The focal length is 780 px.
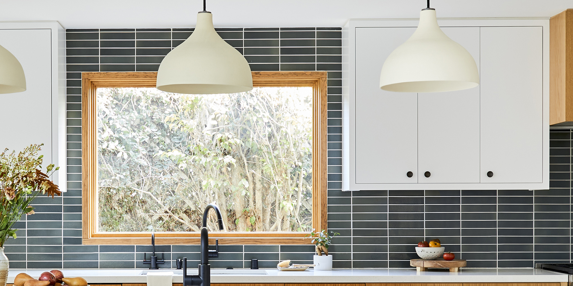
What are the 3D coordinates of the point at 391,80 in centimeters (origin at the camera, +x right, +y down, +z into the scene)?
(36, -22, 277)

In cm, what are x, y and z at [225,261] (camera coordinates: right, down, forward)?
(-37, 72, 467)

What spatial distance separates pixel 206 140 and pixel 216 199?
370 millimetres

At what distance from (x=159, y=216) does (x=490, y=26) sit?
2.22m

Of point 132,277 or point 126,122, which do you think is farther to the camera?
point 126,122

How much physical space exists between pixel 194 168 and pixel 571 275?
2.22 meters

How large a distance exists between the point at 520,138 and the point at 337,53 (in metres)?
1.17

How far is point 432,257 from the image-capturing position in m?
4.53

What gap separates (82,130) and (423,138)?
6.61 feet

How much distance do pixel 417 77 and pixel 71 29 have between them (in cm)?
265

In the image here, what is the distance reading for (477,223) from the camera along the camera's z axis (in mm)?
4839

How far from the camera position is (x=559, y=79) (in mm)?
4480

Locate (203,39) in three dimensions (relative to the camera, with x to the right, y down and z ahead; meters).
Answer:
(-0.29, -0.36, 2.74)

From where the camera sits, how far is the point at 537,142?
4545 mm

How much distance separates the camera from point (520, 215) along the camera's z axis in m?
4.87

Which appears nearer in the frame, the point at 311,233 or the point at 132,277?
the point at 132,277

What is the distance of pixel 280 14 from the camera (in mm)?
4440

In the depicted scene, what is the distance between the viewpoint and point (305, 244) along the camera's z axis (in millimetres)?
4704

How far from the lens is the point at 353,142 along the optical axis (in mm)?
4467

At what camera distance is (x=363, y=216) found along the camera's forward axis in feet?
15.7
